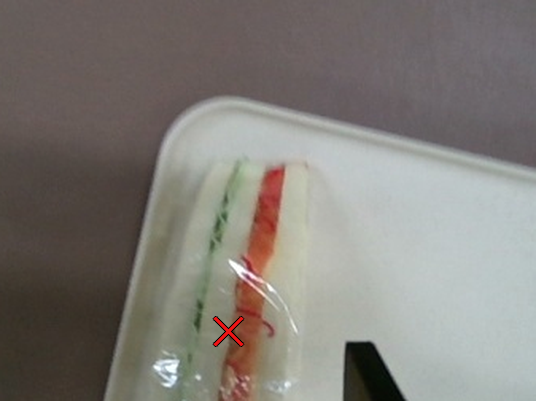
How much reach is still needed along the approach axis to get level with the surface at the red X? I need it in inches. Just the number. 3.9
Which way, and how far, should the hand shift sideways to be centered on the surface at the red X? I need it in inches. right by 0.3
